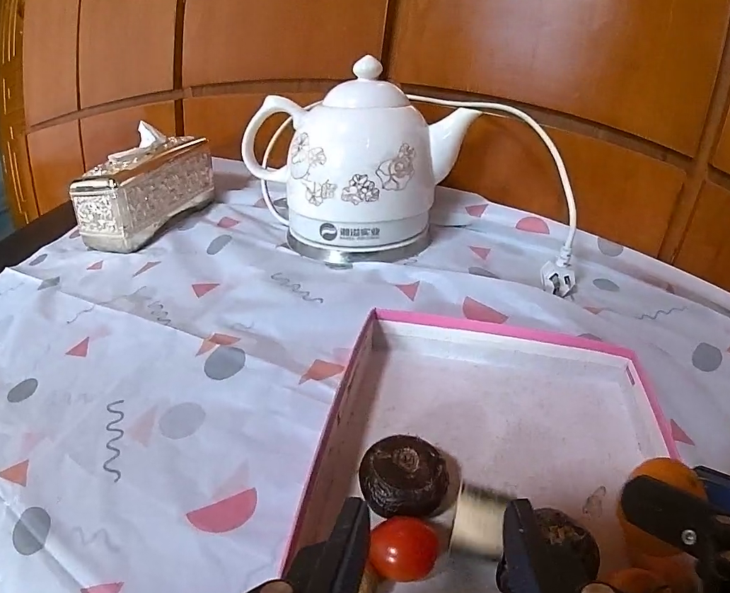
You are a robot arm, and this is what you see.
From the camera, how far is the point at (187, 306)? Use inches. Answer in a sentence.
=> I'd say 13.9 in.
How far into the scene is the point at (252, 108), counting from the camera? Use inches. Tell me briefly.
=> About 24.0 in.
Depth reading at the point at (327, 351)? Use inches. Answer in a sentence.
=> I'd estimate 11.7 in.
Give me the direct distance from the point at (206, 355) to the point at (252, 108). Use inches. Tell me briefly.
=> About 18.2 in apart.
